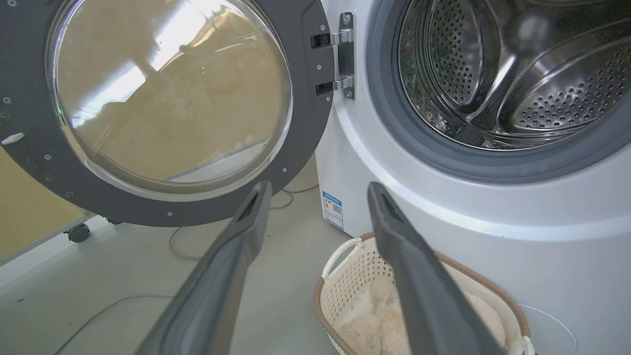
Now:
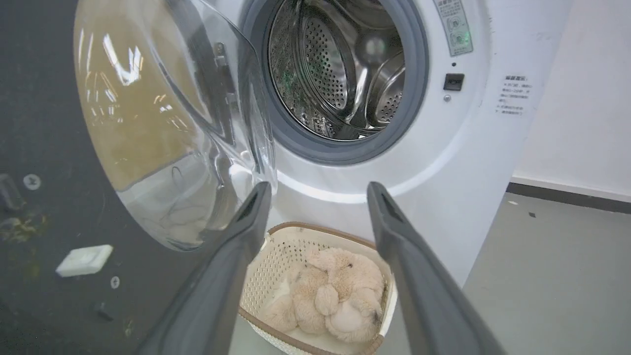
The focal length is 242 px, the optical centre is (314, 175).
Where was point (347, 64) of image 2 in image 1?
[487, 50]
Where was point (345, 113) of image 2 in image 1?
[468, 110]
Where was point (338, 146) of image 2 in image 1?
[474, 155]
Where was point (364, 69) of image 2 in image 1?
[510, 57]
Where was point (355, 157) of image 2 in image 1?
[508, 175]
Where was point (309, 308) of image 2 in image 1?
[402, 343]
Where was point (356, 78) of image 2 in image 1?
[497, 68]
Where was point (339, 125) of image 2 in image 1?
[458, 124]
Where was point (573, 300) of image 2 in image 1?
out of view
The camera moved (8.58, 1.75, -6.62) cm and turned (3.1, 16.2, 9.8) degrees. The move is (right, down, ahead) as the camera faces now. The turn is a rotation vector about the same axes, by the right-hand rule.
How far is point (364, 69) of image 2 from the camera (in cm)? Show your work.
Same point in image 1: (510, 57)
Lens distortion: too large to triangulate
Depth: about 72.8 cm
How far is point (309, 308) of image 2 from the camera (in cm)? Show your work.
Same point in image 1: (402, 343)
Lens distortion: small
With the camera's turn undone = (402, 343) rotated by (-3.1, -16.2, -9.8) degrees = (359, 338)
Disparity in x = 359 - 309 = 50 px
Pixels from centre = 359 - 314 = 45 px
Depth = (focal length * move right - pixels from centre * move ahead) / disparity = (242 * 8.58 - 45 * (-6.62)) / 50 = (2076.36 - (-297.9)) / 50 = 2374.26 / 50 = 47.5 cm
